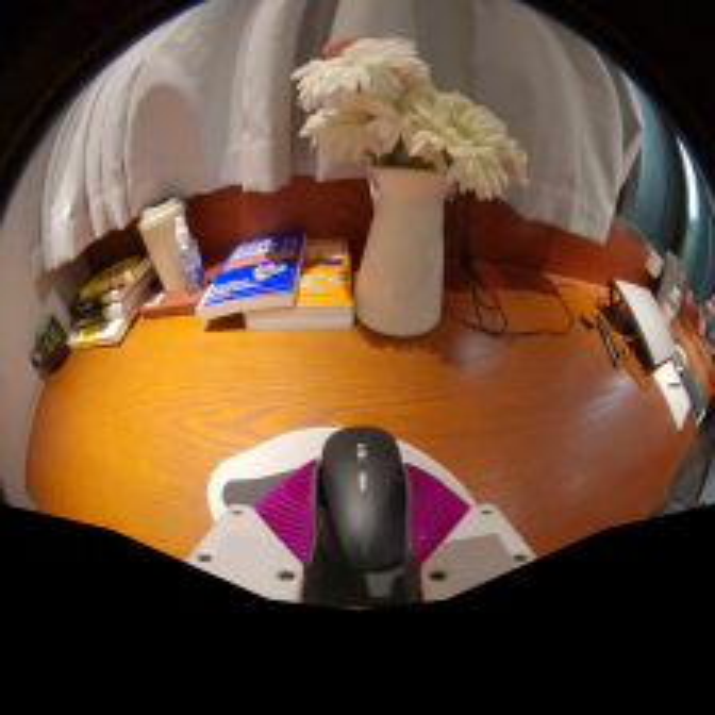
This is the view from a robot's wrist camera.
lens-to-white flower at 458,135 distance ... 152 millimetres
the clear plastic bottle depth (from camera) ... 344 millimetres
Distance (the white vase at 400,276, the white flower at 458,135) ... 189 millimetres
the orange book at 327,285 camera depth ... 390 millimetres
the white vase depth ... 324 millimetres
